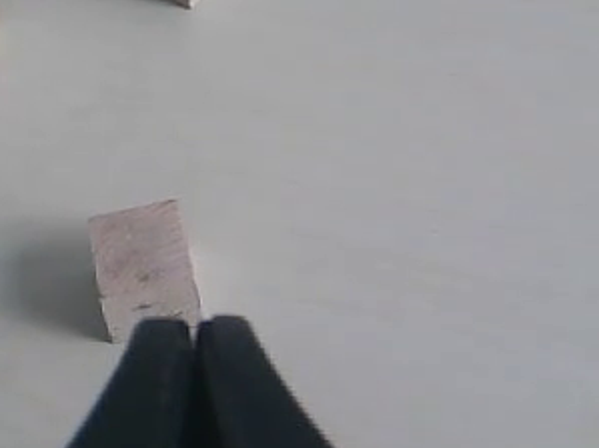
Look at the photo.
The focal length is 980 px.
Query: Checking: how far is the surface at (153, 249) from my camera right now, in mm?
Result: Around 391 millimetres
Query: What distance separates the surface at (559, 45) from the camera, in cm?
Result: Around 50 centimetres
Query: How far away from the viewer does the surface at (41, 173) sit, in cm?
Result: Around 46 centimetres
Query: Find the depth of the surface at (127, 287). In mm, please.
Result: Around 384 millimetres
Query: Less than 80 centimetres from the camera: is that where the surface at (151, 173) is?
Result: Yes
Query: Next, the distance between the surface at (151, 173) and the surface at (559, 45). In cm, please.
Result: Around 21 centimetres
